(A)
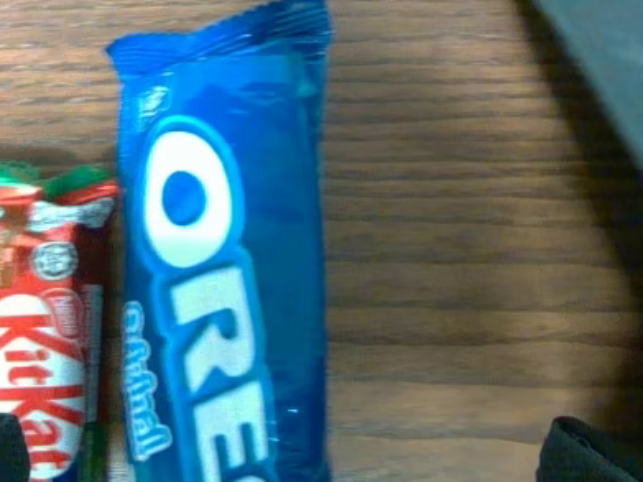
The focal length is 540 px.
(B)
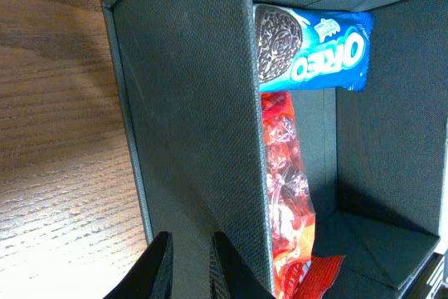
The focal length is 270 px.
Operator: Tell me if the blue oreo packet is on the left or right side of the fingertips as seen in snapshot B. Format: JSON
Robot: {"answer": "right"}
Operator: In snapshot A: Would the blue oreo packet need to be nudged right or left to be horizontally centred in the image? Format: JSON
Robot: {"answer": "right"}
